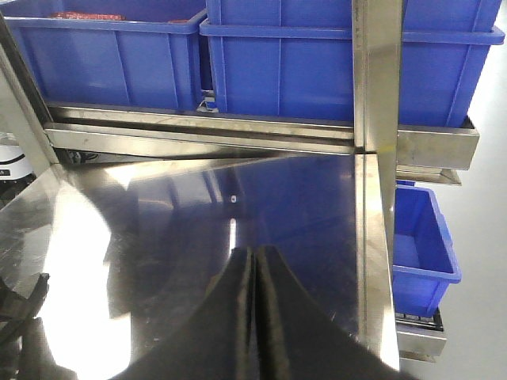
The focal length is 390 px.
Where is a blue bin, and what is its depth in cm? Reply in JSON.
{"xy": [420, 219], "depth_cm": 122.8}
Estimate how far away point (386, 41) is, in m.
0.53
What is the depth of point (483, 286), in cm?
130.7
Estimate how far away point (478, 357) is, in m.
1.11
